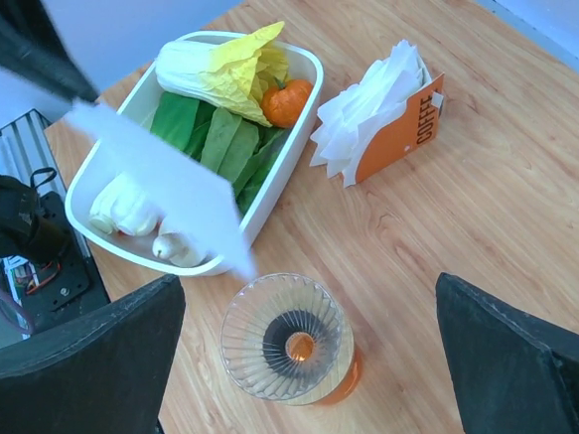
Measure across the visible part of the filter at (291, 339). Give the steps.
True size ≈ 11.0 cm
Edge pixels: (222, 325), (353, 352)
Apparent size = sqrt((353 - 222)^2 + (352 - 325)^2) = 134 px
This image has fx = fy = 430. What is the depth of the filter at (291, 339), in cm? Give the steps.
Distance from the camera = focal length * true size / apparent size = 430 * 11.0 / 134 = 35.3 cm
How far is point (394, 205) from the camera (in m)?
0.558
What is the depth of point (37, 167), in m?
0.719
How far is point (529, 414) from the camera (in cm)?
8.4
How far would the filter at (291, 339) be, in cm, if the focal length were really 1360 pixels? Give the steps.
Distance from the camera = focal length * true size / apparent size = 1360 * 11.0 / 134 = 111.6 cm
